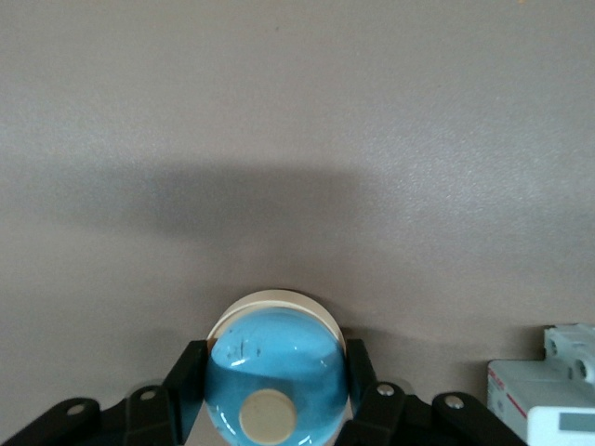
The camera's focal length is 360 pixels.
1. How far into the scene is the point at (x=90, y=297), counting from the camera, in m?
Looks like 0.175 metres.
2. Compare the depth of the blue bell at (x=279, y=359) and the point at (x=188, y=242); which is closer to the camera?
The blue bell at (x=279, y=359).
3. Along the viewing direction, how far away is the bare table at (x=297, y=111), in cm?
About 15.7 centimetres.
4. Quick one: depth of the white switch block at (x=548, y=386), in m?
It's about 0.141 metres away.
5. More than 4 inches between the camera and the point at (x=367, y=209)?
Yep
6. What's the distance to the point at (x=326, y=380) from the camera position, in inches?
Maybe 5.2 inches.
